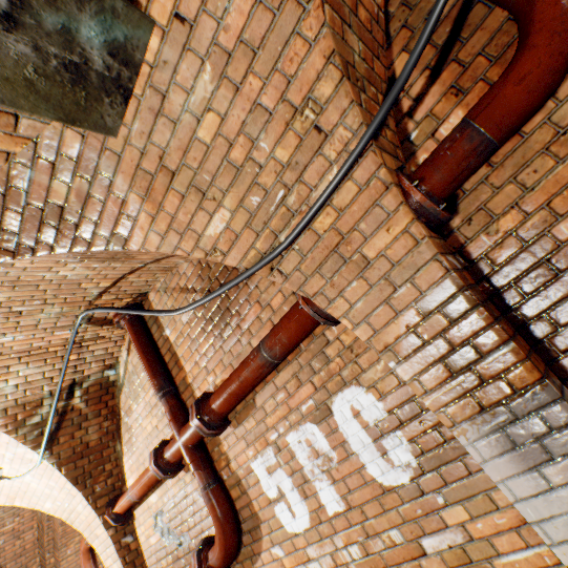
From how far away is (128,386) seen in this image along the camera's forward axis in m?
4.11

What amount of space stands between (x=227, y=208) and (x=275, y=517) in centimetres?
242

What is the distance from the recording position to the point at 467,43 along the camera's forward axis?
168 centimetres

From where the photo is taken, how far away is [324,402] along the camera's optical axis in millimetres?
2281

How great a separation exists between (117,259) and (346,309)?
186 cm

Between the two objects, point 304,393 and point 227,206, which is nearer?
point 227,206

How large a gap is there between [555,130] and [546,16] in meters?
0.43

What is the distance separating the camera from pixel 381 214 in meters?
1.63

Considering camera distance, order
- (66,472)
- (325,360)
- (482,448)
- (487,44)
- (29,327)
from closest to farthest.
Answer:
(482,448)
(487,44)
(325,360)
(29,327)
(66,472)

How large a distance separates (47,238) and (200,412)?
1.72 metres

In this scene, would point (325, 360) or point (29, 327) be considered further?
point (29, 327)

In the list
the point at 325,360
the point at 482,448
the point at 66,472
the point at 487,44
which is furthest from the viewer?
the point at 66,472

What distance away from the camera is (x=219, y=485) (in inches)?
115

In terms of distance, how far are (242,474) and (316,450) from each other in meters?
0.91

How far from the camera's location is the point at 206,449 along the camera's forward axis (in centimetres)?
310

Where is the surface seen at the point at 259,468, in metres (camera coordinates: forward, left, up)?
(2.71, 0.20, -1.53)

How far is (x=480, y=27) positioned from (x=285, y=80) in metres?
0.97

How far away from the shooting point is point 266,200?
1.82 meters

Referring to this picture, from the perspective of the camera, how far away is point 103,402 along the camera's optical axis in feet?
13.8

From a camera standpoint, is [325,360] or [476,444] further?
[325,360]

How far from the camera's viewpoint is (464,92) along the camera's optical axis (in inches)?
66.7

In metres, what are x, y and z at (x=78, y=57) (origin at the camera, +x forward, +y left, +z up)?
(1.41, 0.85, 0.93)

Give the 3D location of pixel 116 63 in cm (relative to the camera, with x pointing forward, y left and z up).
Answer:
(150, 74, 96)
